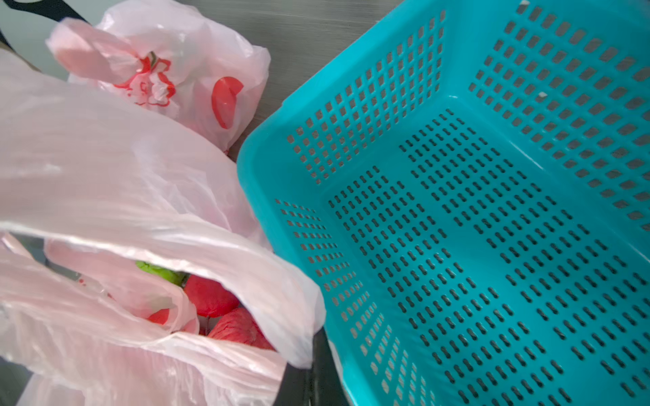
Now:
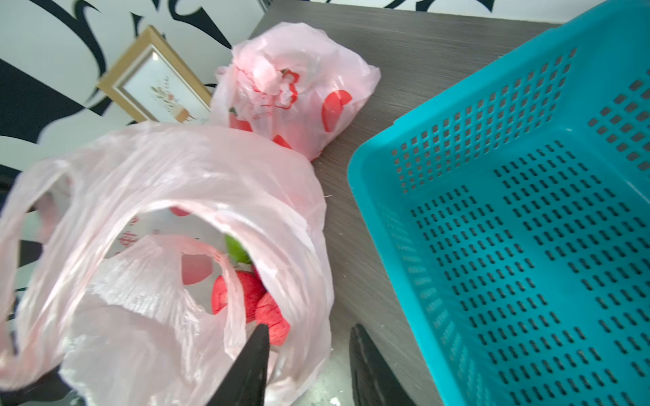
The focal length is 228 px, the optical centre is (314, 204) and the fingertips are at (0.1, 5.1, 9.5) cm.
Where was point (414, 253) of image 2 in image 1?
[332, 248]
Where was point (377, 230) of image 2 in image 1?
[275, 233]
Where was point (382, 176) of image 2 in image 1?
[284, 169]
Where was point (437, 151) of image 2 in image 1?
[339, 132]
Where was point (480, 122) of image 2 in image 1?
[375, 96]
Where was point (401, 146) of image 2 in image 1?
[296, 131]
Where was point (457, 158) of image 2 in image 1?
[362, 138]
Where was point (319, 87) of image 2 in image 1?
[202, 75]
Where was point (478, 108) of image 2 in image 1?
[368, 80]
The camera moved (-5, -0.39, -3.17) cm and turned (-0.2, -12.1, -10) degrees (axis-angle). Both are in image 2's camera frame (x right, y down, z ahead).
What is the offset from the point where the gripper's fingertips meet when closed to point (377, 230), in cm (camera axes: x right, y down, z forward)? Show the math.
In image 1: (275, 233)
Lens distortion: small
With the camera's turn undone = (275, 233) rotated by (0.2, 12.1, 10) degrees = (319, 229)
Parallax in x = 319 - 377 = -58 px
Pixels from centre = 319 - 314 = 5 px
Depth = (focal length · move right - pixels from centre · move ahead) / parallax = (228 · (-5) - 5 · (-3.17)) / (-58) = (-1140 - (-15.85)) / (-58) = -1124.15 / (-58) = 19.4 cm
Right of the camera ≈ 5.3 cm
Down from the camera ≈ 2.0 cm
Offset = (right, down, depth) - fingertips = (5.3, 2.0, 19.4) - (0.1, 5.1, 9.5) = (5.2, -3.1, 9.9) cm
Would the fingertips close on that exact spot? no
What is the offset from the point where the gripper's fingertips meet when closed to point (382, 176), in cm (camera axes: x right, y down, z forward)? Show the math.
In image 1: (284, 169)
Lens distortion: small
With the camera's turn undone = (284, 169) rotated by (0.2, 12.1, 10) degrees = (339, 168)
Parallax in x = 339 - 382 = -43 px
Pixels from centre = 339 - 314 = 25 px
Depth = (focal length · move right - pixels from centre · move ahead) / parallax = (228 · (-5) - 25 · (-3.17)) / (-43) = (-1140 - (-79.25)) / (-43) = -1060.75 / (-43) = 24.7 cm
Right of the camera ≈ 7.4 cm
Down from the camera ≈ -2.8 cm
Offset = (right, down, depth) - fingertips = (7.4, -2.8, 24.7) - (0.1, 5.1, 9.5) = (7.3, -7.9, 15.2) cm
Would the fingertips close on that exact spot? no
